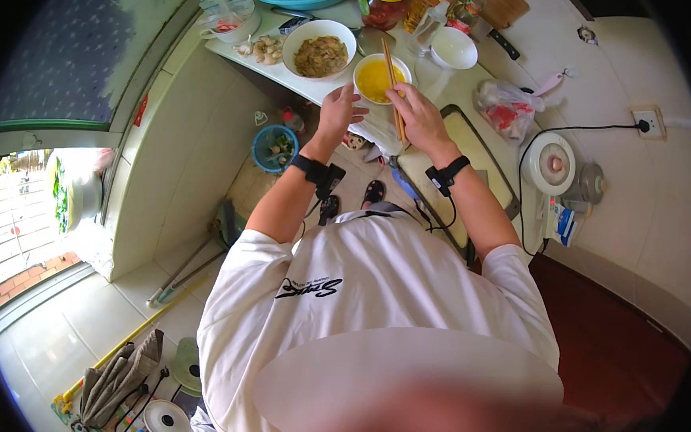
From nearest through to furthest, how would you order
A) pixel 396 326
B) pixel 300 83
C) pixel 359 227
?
pixel 396 326, pixel 359 227, pixel 300 83

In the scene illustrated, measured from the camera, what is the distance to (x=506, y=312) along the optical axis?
0.230 metres

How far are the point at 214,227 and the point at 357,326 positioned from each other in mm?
1310

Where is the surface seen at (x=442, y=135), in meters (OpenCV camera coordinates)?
(0.178, -0.148, 0.406)

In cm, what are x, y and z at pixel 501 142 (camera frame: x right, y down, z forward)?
(49.6, -23.9, 63.5)

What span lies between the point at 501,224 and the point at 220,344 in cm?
44.1

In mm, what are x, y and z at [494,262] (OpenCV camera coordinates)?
(235, 71, 325)

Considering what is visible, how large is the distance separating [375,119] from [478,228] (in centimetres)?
30.3

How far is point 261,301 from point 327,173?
251 millimetres

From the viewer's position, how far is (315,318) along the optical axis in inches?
9.02

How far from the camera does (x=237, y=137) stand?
1043 mm

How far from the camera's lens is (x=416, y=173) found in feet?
2.101

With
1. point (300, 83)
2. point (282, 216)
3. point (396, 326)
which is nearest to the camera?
point (396, 326)

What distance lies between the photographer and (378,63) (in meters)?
0.426

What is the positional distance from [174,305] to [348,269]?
832 mm

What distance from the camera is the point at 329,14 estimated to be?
1.458 feet

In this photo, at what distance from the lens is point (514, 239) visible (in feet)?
1.147

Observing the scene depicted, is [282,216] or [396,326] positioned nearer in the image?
[396,326]

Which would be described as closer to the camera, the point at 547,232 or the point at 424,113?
the point at 424,113

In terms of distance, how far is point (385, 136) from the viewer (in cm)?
50.2

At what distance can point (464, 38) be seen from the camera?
0.390 metres

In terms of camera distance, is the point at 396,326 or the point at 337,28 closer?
the point at 396,326

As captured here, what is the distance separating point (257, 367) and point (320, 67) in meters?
0.523
